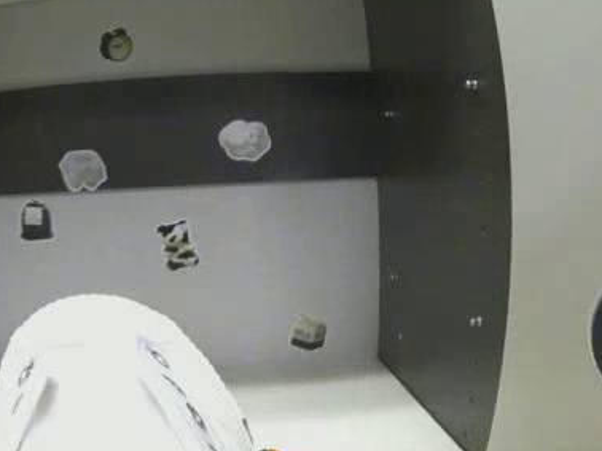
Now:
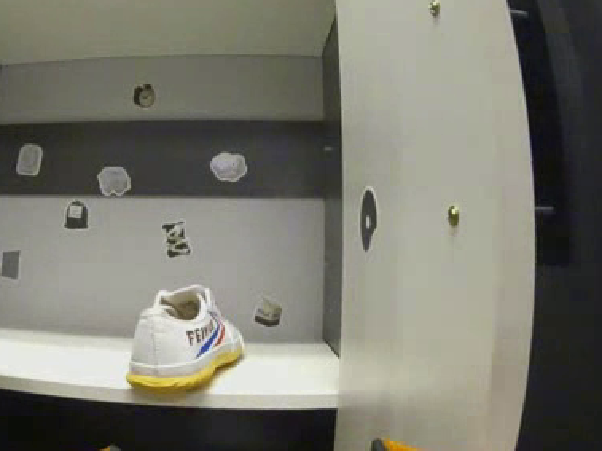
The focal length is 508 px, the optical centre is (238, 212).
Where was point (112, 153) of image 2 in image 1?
[77, 132]
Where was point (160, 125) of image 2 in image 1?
[142, 86]
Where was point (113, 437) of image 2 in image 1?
out of view
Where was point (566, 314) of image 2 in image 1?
out of view
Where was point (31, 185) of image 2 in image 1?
out of view
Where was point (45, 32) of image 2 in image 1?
out of view
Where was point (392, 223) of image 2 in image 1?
out of view
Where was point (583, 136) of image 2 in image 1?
out of view
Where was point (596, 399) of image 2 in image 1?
out of view
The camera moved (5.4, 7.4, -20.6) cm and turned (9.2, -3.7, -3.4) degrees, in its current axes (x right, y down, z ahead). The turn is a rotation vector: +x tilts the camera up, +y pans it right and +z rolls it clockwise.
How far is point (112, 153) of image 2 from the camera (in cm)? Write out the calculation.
Match in image 1: (77, 132)
Lens distortion: too large to triangulate
Estimated depth ≈ 71.6 cm
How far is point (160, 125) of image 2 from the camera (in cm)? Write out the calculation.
Match in image 1: (142, 86)
Lens distortion: too large to triangulate
Estimated depth ≈ 71.8 cm
